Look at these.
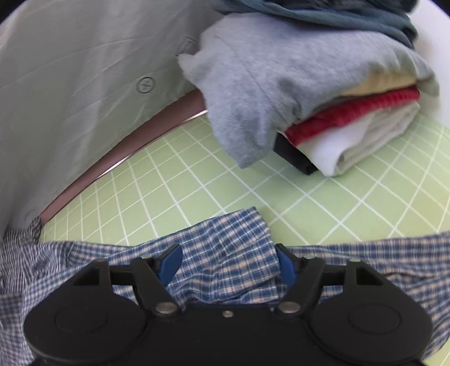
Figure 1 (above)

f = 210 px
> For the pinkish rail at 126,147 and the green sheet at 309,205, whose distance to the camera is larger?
The pinkish rail.
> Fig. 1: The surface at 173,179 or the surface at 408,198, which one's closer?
The surface at 408,198.
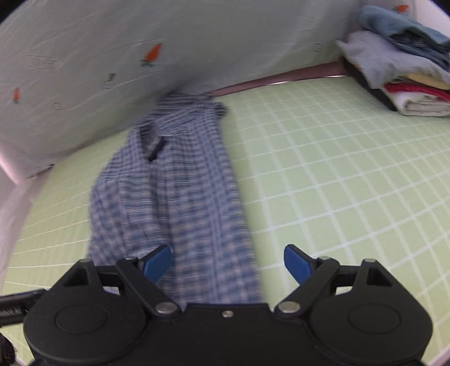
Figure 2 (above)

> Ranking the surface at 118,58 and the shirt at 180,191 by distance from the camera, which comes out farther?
The surface at 118,58.
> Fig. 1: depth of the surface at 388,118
Around 20.0 centimetres.
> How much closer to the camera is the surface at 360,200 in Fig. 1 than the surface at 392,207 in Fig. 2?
3.8 centimetres.
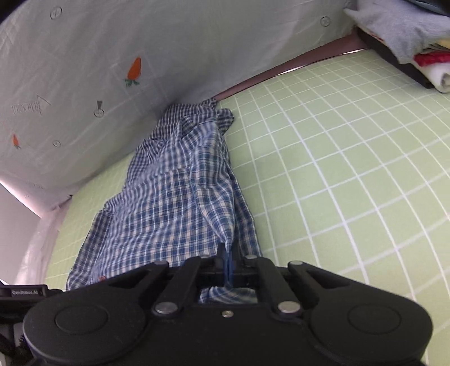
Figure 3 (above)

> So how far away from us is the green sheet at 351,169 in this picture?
Around 22.0 centimetres.
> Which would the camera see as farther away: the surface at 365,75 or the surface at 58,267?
The surface at 58,267.
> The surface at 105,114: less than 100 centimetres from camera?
Yes.
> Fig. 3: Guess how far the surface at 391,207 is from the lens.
Around 17.0 centimetres.
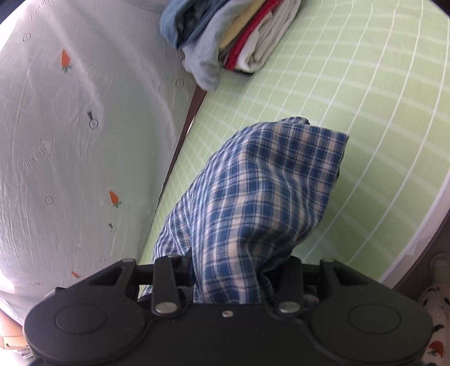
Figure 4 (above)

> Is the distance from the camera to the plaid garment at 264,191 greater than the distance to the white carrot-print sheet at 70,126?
No.
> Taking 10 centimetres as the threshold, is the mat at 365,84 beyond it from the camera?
Yes.
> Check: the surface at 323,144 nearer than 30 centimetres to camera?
Yes.
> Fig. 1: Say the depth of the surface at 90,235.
Around 24.2 centimetres.
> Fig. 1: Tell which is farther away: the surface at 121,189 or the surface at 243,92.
The surface at 121,189.
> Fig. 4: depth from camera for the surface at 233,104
Around 44.3 centimetres.
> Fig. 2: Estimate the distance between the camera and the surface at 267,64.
Around 48.7 centimetres.
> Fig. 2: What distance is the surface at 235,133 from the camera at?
Around 41.0 centimetres.
